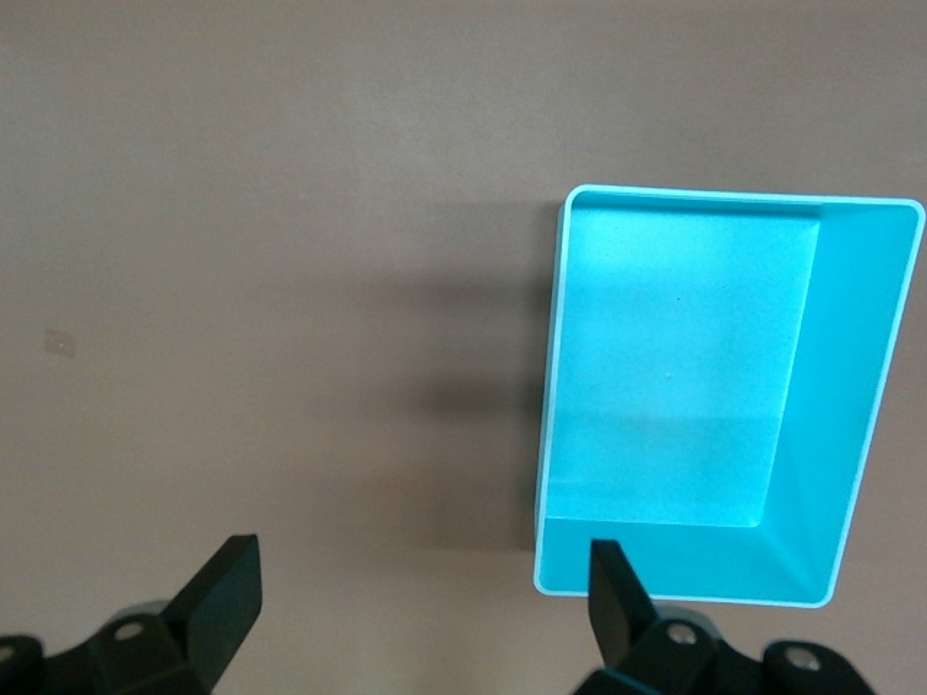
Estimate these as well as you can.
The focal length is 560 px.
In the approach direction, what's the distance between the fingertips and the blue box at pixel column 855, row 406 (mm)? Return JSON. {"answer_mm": 263}
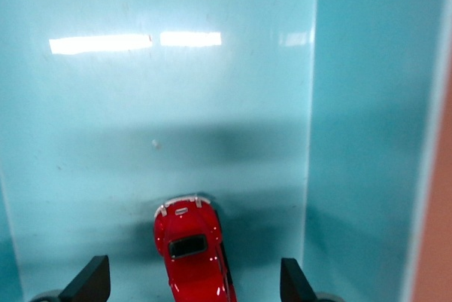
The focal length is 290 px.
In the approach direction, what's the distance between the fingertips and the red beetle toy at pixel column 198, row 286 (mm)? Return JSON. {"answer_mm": 24}
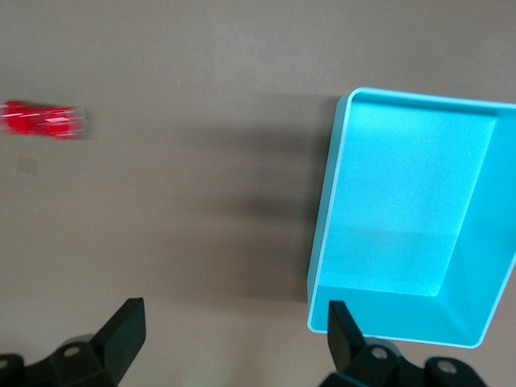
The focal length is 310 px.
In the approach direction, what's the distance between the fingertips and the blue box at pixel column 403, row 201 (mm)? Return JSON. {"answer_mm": 310}
